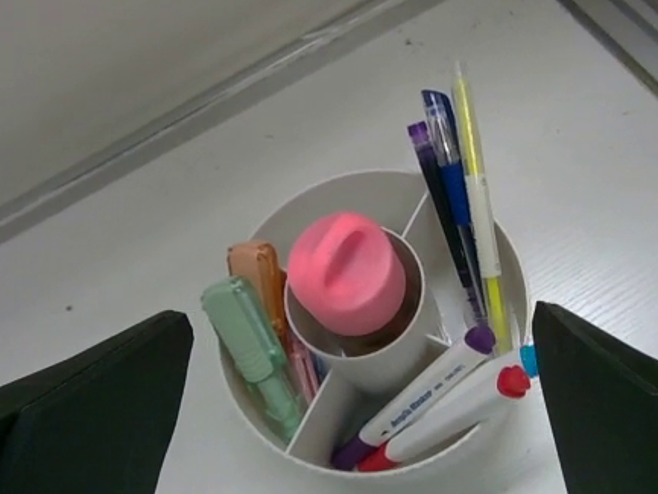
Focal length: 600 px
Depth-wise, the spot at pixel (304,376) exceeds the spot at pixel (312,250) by 0.064 metres.
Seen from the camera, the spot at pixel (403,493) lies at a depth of 0.326 metres.
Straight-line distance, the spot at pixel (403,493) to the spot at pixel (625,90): 0.299 metres.
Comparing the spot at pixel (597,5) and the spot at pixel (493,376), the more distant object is the spot at pixel (597,5).
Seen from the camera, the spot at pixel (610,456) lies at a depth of 0.098 metres.
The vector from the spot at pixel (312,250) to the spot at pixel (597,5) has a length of 0.362 metres.
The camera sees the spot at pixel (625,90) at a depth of 0.393 metres.
